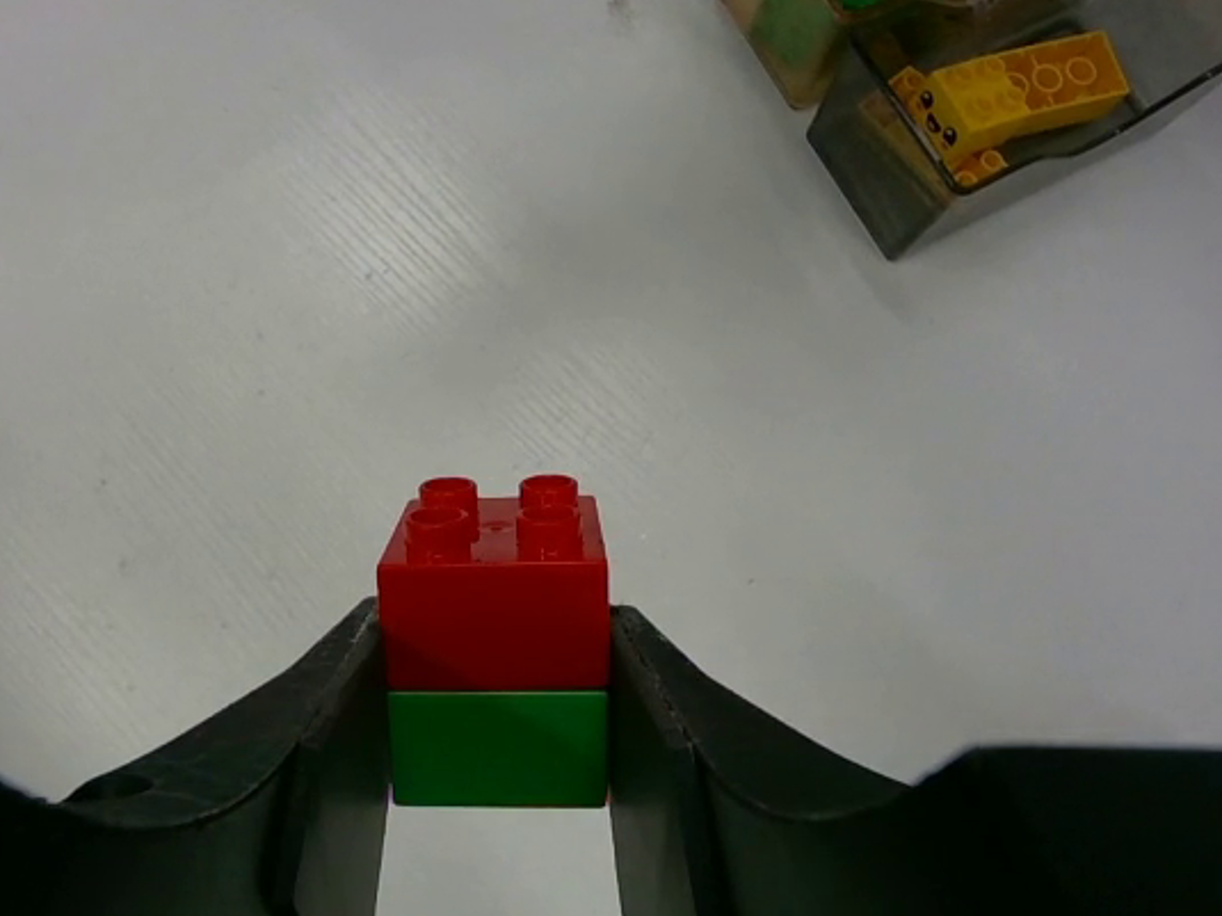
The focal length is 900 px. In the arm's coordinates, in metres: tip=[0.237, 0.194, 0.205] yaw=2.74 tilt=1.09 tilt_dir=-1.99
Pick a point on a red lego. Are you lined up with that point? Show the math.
Red lego: at (492, 583)
Going straight down, the gripper lands at: (497, 620)
Error right in the picture ~ -0.001 m
Error up in the picture ~ 0.003 m
Picture right, in the arm's axes = (cos(yaw), sin(yaw)) = (cos(2.74), sin(2.74)) = (-0.920, 0.391)
Picture up, in the arm's axes = (-sin(yaw), cos(yaw)) = (-0.391, -0.920)
Move = error right * picture right + error up * picture up = -0.001 * (-0.920, 0.391) + 0.003 * (-0.391, -0.920) = (0.000, -0.003) m
Goal = tip + move = (0.237, 0.194) + (0.000, -0.003) = (0.237, 0.191) m
Distance to move = sqrt(0.000**2 + (-0.003)**2) = 0.003 m
Lined up (within 0.02 m)? 0.003 < 0.02, so yes
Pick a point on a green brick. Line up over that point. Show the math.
Green brick: at (467, 748)
Going straight down, the gripper lands at: (497, 620)
Error right in the picture ~ -0.005 m
Error up in the picture ~ -0.019 m
Picture right, in the arm's axes = (cos(yaw), sin(yaw)) = (cos(2.74), sin(2.74)) = (-0.920, 0.391)
Picture up, in the arm's axes = (-sin(yaw), cos(yaw)) = (-0.391, -0.920)
Move = error right * picture right + error up * picture up = -0.005 * (-0.920, 0.391) + (-0.019) * (-0.391, -0.920) = (0.012, 0.016) m
Goal = tip + move = (0.237, 0.194) + (0.012, 0.016) = (0.249, 0.210) m
Distance to move = sqrt(0.012**2 + 0.016**2) = 0.02000 m
Lined up before the move (within 0.02 m)? 0.02000 >= 0.02, so no
